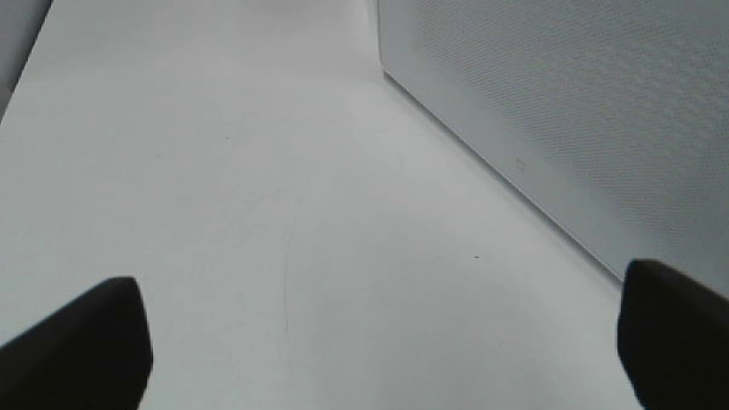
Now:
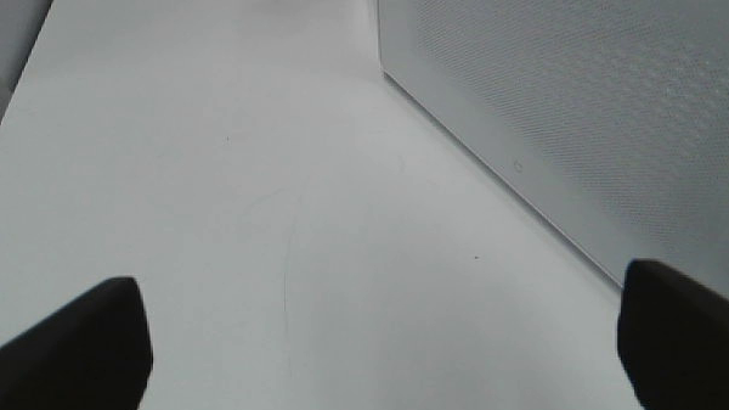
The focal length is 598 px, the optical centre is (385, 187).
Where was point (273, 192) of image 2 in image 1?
[276, 192]
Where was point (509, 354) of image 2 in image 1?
[514, 355]
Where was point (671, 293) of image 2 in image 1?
on the gripper
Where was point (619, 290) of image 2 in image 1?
[621, 290]
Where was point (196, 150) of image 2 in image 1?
[197, 150]
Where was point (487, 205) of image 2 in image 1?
[490, 205]
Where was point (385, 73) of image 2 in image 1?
[386, 73]
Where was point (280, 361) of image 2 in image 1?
[283, 362]
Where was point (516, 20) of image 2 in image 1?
[522, 20]
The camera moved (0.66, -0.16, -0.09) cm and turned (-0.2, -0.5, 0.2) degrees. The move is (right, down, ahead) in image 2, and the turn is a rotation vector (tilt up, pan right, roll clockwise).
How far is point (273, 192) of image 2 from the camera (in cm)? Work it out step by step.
Match in image 1: (276, 192)
Lens distortion: small
With the camera's turn undone = (276, 192) rotated by (0.2, 0.5, -0.2) degrees = (281, 190)
Disparity in x = 281 - 273 = 8 px, too small to triangulate
Depth by eye ≈ 48.0 cm
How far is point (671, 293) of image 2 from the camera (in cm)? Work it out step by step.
Match in image 1: it moves with the camera, so can't triangulate
Depth by eye ≈ 10.4 cm
